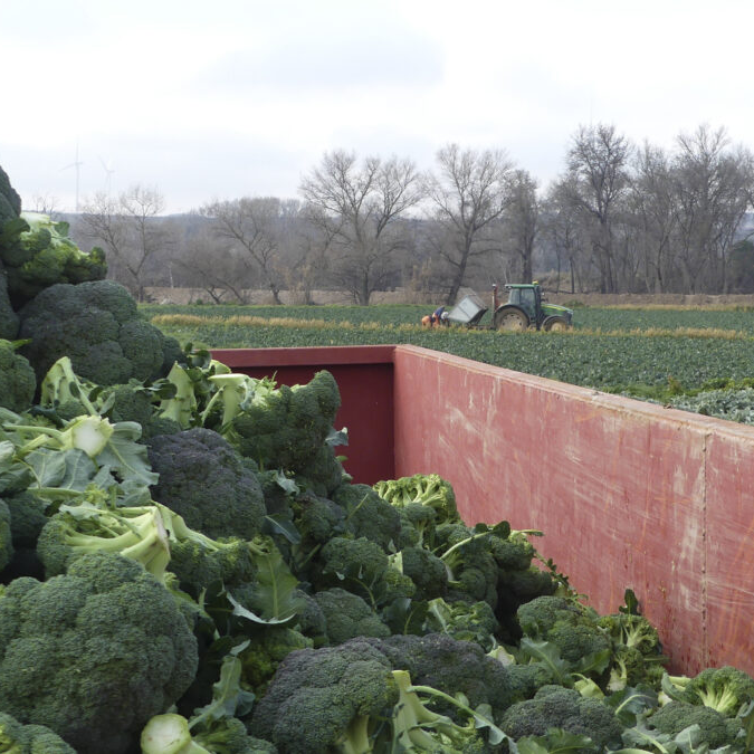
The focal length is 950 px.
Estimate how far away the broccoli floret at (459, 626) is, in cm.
340.0
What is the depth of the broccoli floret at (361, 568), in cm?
327.9
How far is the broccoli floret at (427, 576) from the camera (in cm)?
365.2
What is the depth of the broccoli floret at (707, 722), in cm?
263.7
